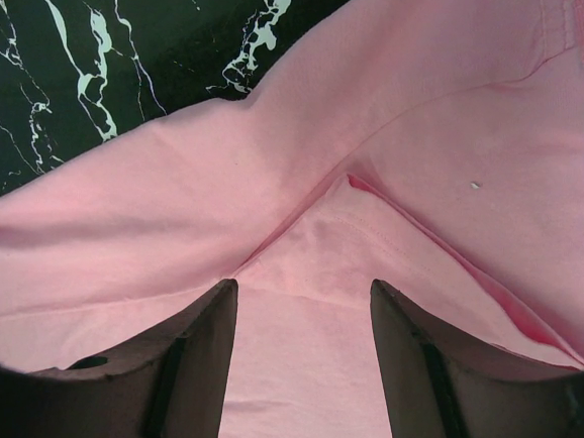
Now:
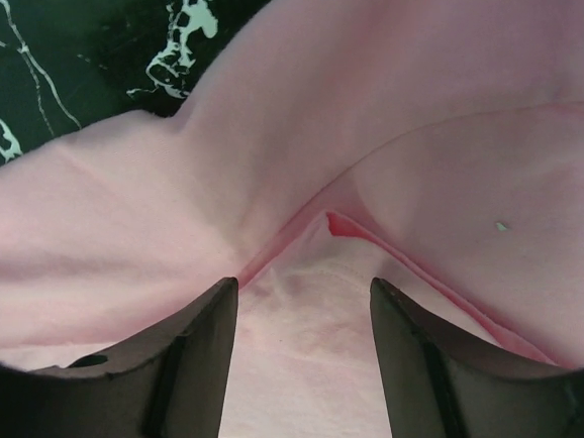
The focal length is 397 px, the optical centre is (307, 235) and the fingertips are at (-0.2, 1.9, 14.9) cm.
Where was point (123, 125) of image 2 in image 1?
[205, 107]
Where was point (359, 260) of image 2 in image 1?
[370, 214]
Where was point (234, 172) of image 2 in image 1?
[281, 144]
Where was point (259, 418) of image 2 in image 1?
[279, 373]
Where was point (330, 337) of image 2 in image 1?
[345, 279]
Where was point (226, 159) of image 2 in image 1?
[276, 135]
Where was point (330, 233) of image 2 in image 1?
[349, 189]
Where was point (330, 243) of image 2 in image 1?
[349, 198]
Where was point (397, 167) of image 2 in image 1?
[398, 139]
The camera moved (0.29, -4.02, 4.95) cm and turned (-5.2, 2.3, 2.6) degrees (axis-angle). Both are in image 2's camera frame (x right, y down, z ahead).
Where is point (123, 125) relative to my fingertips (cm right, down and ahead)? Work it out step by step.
Same point in image 1: (205, 107)
Lens distortion: small
Without the rotation = (205, 107) rotated by (5.2, -2.3, -2.6) degrees = (177, 70)
Disparity in y = 70 - 125 = -55 px
Pixels from centre = 70 - 235 = -165 px
Depth = (focal length * move down - pixels from centre * move ahead) / disparity = (397 * (-4.02) - (-165) * 4.95) / (-55) = (-1595.94 - (-816.75)) / (-55) = -779.19 / (-55) = 14.2 cm
Right of the camera = (x - centre x) * depth / focal length = (123 - 307) * 14.2 / 397 = -6.6 cm
Down from the camera = (y - centre y) * depth / focal length = (125 - 235) * 14.2 / 397 = -3.9 cm
From the fingertips = (right, down, depth) - fingertips = (-6.6, -3.9, 14.2) - (-0.2, 1.9, 14.9) = (-6.4, -5.8, -0.7) cm
Between the fingers? no
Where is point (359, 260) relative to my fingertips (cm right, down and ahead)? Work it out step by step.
Same point in image 1: (370, 214)
Lens distortion: small
Without the rotation = (370, 214) rotated by (5.2, -2.3, -2.6) degrees = (352, 175)
Disparity in y = 175 - 260 = -85 px
Pixels from centre = 175 - 235 = -60 px
Depth = (focal length * move down - pixels from centre * move ahead) / disparity = (397 * (-4.02) - (-60) * 4.95) / (-85) = (-1595.94 - (-297)) / (-85) = -1298.94 / (-85) = 15.3 cm
Right of the camera = (x - centre x) * depth / focal length = (359 - 307) * 15.3 / 397 = 2.0 cm
Down from the camera = (y - centre y) * depth / focal length = (260 - 235) * 15.3 / 397 = 1.0 cm
From the fingertips = (right, down, depth) - fingertips = (2.0, 1.0, 15.3) - (-0.2, 1.9, 14.9) = (2.2, -0.9, 0.4) cm
Between the fingers? maybe
